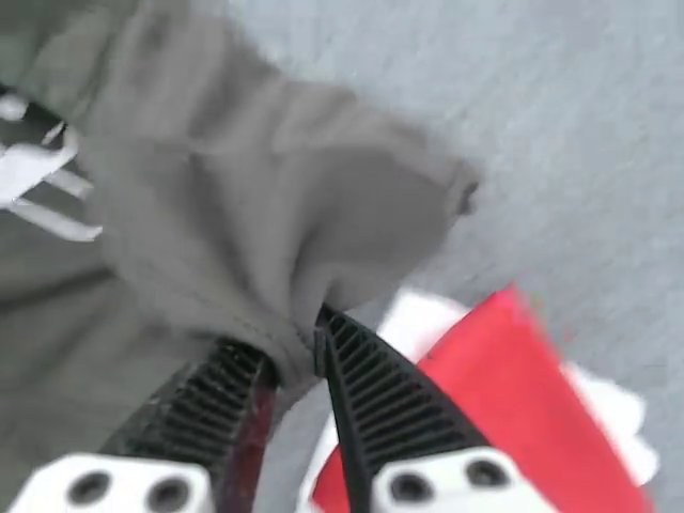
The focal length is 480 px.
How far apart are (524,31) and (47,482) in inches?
10.89

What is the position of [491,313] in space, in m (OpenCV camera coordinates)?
(0.080, 0.031, 0.250)

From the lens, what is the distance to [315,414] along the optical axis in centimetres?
25.9

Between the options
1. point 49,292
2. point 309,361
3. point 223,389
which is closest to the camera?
point 223,389

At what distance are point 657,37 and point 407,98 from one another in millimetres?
151

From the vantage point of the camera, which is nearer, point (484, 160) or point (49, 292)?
point (49, 292)

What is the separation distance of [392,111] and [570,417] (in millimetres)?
184

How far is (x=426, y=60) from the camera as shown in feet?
0.812

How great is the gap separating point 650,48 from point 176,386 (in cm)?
30.5

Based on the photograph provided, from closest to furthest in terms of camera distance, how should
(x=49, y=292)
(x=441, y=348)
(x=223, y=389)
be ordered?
(x=223, y=389)
(x=49, y=292)
(x=441, y=348)

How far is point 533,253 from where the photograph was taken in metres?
0.272

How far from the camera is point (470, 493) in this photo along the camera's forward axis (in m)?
0.071

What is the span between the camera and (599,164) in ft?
0.897

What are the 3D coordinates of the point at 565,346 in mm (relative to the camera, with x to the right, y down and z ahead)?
(134, 55, 284)

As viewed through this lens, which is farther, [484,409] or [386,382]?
[484,409]

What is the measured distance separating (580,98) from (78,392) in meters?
0.292

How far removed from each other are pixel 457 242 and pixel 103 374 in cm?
18.6

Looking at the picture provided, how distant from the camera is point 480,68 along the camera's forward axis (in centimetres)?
25.4

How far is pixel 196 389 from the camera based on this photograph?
3.79 inches

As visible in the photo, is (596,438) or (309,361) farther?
(596,438)

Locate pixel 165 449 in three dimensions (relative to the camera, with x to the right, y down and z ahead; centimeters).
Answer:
(-2.8, 3.3, 8.1)

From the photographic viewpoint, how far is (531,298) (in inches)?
10.85

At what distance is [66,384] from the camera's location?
0.215 m
